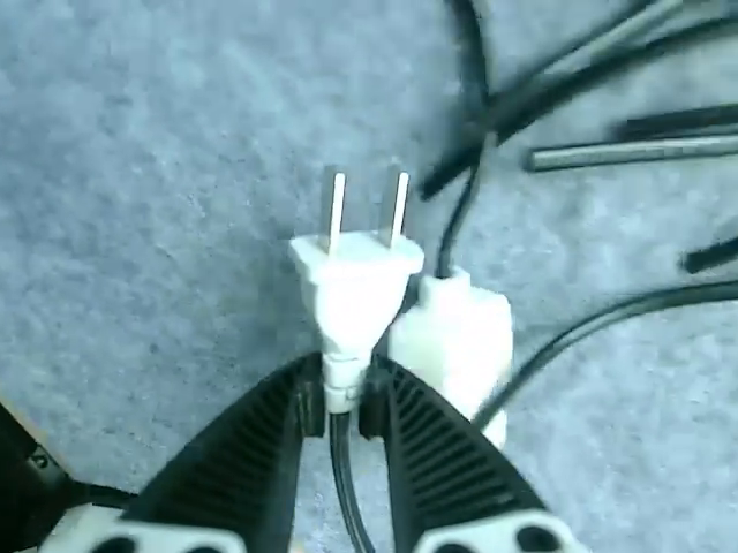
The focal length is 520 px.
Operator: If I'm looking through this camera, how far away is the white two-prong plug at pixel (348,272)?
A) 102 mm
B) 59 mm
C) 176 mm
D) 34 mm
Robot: A
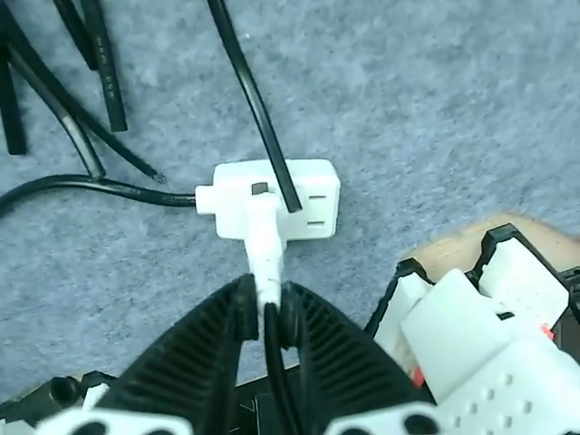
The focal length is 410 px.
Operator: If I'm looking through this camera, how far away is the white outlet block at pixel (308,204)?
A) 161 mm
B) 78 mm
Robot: A
